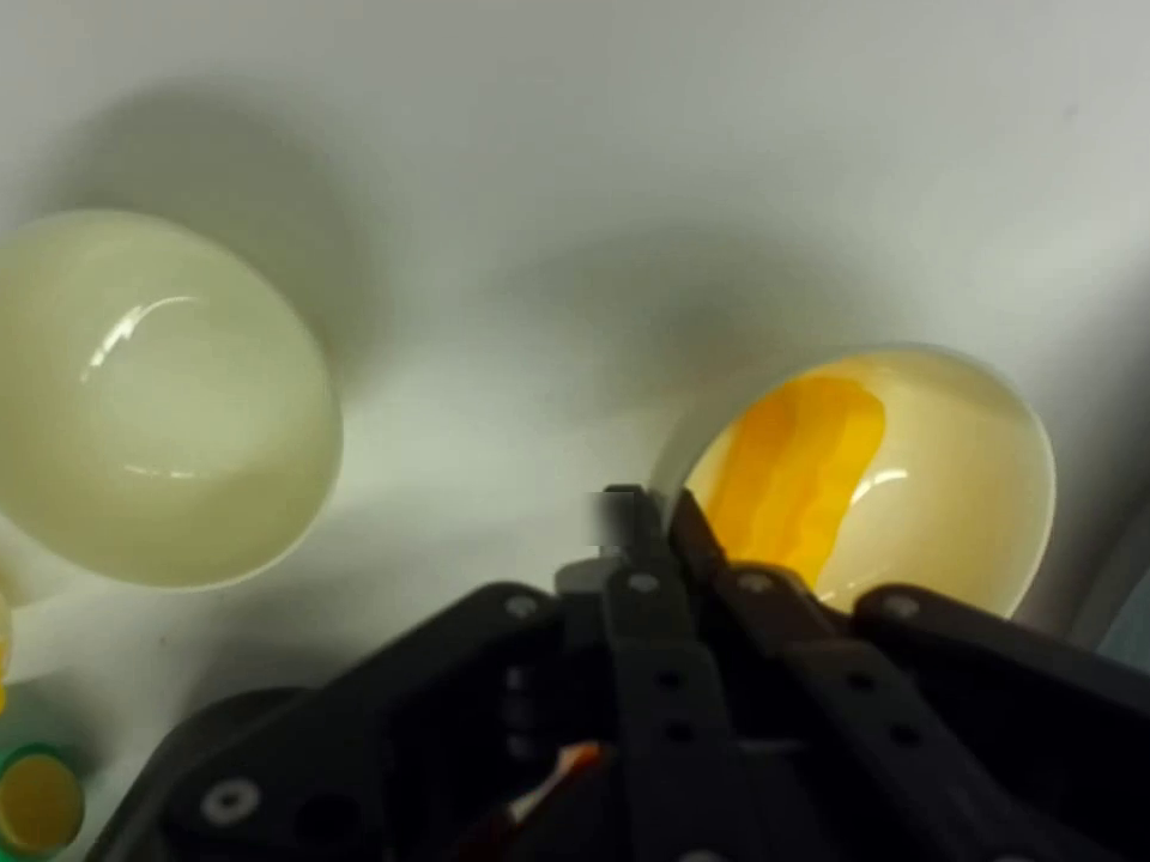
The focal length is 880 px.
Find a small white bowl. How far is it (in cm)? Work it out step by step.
Pixel: (139, 405)
Opposite edges: (37, 539), (238, 258)
Size in the image = √((238 − 37)² + (539 − 258)²) = 345 px
True size ≈ 7.6 cm
Depth = focal length × true size / size in the image = 880 × 7.6 / 345 = 19.4 cm
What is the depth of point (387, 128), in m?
0.183
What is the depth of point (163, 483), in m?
0.212
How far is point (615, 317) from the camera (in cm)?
19.7
